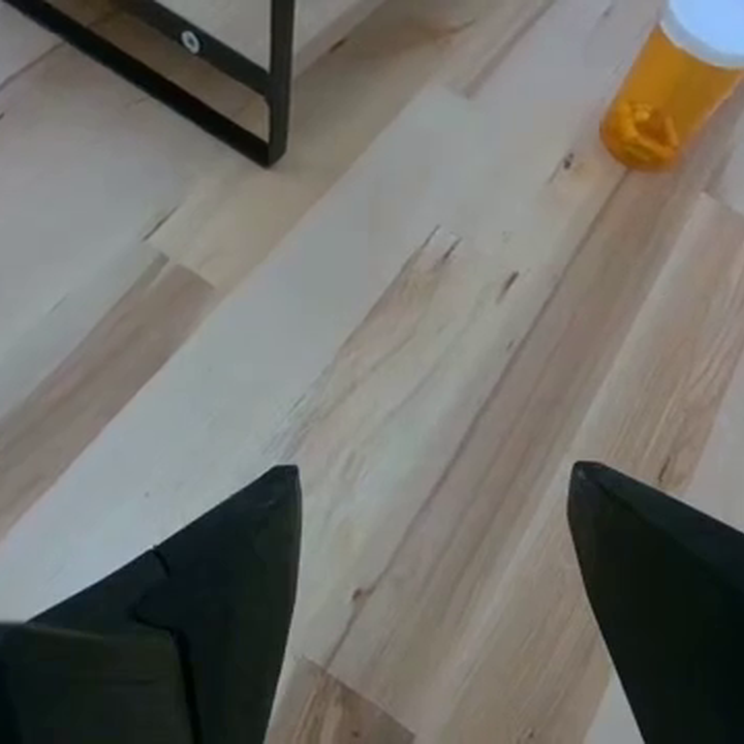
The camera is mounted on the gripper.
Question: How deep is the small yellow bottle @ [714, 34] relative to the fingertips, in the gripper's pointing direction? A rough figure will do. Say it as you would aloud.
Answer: Seven inches.

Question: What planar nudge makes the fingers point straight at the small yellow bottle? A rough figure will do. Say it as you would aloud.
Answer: Five inches right and four inches up.

